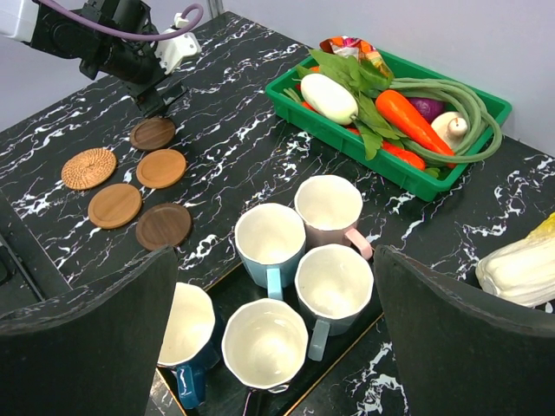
closer: pixel (129, 309) or pixel (505, 63) = Pixel (129, 309)
pixel (66, 41) observed depth = 43.7 centimeters
camera proximity pixel (68, 51) vs pixel (162, 253) = Pixel (162, 253)
camera depth of pixel (229, 25) = 89.8 centimeters
lens-to-pixel (210, 170) distance = 61.0 centimeters
est. distance pixel (229, 25) to pixel (505, 63) = 66.3 centimeters
